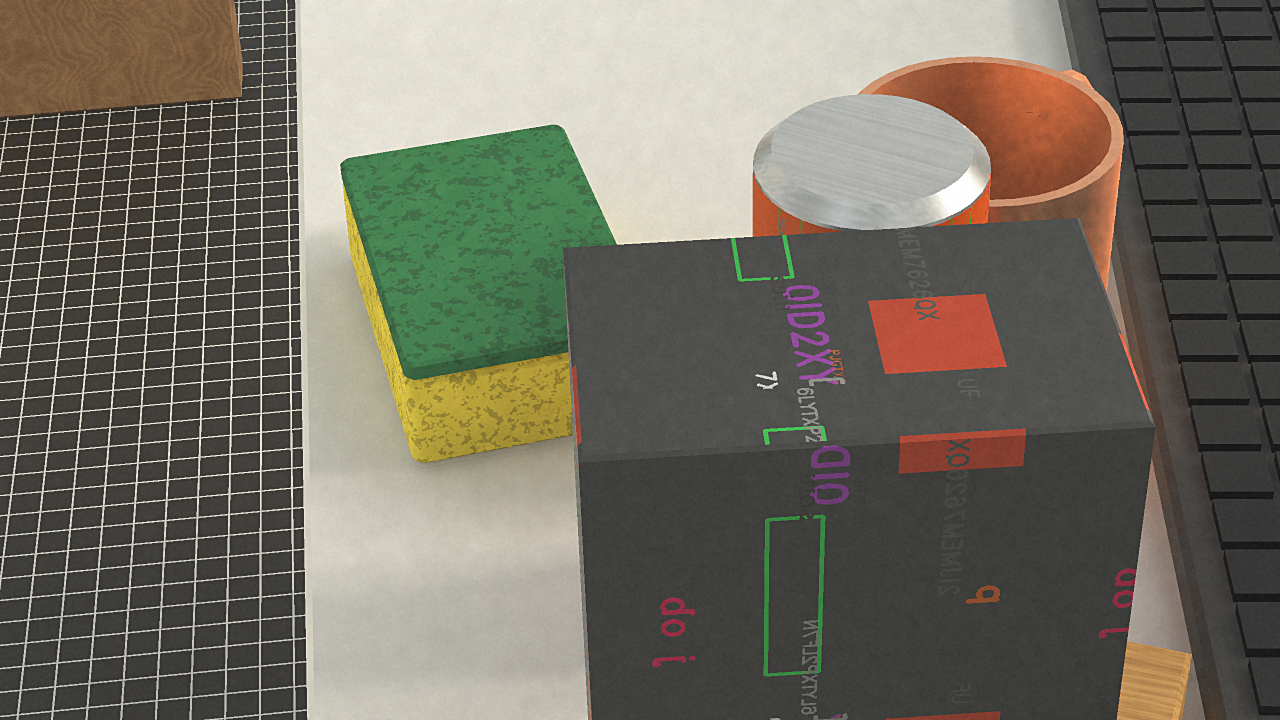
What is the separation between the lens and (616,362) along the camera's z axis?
0.44 metres

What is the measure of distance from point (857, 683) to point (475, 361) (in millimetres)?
224

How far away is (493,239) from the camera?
2.295 feet

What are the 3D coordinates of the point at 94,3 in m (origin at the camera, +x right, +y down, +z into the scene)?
(-0.452, -0.295, 2.056)

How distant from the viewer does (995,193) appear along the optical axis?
0.69 metres

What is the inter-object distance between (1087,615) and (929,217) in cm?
11.5

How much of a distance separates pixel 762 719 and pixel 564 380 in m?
0.22

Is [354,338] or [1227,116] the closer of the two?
[354,338]

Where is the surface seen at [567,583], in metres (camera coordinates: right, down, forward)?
(-0.019, 0.058, 0.639)

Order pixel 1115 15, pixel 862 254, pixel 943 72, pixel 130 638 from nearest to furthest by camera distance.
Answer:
1. pixel 862 254
2. pixel 943 72
3. pixel 1115 15
4. pixel 130 638

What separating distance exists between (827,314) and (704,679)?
0.07m

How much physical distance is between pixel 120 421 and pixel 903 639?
1397 mm

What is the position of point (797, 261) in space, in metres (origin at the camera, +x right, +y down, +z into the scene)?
(0.030, -0.019, 0.467)

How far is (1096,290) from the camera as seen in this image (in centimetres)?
45.7

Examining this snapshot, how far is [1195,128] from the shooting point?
0.77m

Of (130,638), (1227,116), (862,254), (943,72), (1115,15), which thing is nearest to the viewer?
(862,254)

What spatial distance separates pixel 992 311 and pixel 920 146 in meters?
0.11

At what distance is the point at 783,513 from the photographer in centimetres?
43.4

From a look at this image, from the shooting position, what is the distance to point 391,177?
0.73 meters

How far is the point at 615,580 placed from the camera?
0.44 metres

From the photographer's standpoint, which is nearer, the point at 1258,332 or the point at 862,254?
the point at 862,254

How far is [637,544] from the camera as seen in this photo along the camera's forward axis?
1.430 feet
